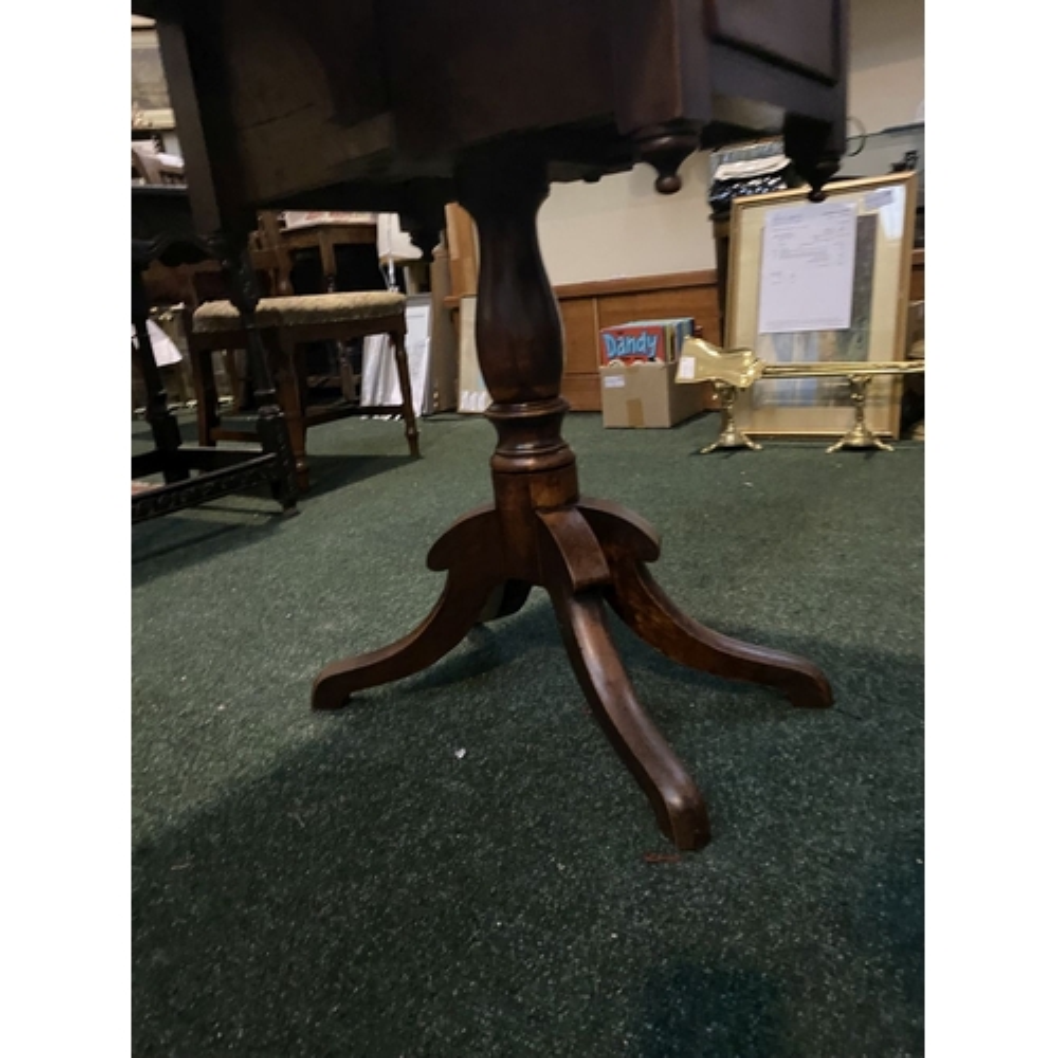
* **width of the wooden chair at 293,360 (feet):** 1.3
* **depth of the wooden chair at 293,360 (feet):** 7.4
